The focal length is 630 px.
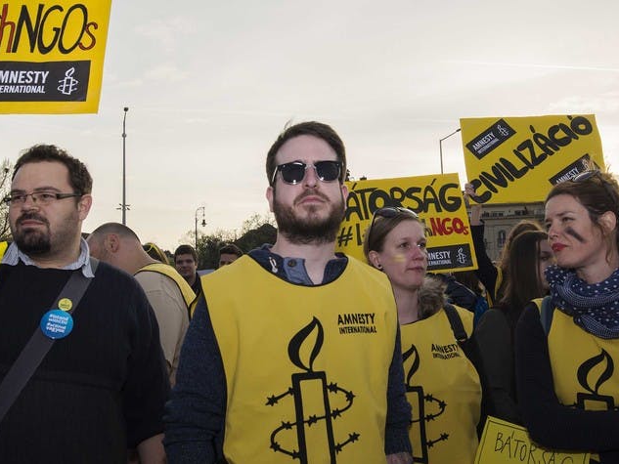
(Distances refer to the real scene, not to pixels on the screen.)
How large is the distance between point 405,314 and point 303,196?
1871mm

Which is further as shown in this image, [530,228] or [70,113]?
[530,228]

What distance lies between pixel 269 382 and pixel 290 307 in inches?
12.0

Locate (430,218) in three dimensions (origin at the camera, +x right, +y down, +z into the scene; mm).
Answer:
(1609, -182, 8585)

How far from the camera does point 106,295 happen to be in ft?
10.5

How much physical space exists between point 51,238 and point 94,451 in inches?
42.0

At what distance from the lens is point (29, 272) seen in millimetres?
3154

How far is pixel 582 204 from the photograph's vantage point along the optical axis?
11.2 feet

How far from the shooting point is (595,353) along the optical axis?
3.17m

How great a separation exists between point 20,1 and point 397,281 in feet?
9.27

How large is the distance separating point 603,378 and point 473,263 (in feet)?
16.2

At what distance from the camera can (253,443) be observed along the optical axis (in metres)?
2.36

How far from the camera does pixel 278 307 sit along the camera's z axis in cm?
250

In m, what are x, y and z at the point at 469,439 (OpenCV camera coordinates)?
(0.96, 1.25, 3.89)

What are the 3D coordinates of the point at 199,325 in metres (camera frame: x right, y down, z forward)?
(-0.43, 0.37, 2.47)

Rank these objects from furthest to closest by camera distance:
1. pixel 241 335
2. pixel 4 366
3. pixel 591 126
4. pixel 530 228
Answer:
pixel 591 126, pixel 530 228, pixel 4 366, pixel 241 335

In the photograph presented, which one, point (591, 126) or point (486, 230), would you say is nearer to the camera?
point (591, 126)

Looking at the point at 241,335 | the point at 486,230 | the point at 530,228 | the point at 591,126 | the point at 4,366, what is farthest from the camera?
the point at 486,230

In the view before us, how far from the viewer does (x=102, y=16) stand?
3382mm

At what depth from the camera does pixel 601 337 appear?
3.16 meters

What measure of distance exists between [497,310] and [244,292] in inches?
79.1

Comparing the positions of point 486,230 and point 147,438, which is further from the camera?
point 486,230

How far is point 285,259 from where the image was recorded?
2.64 metres
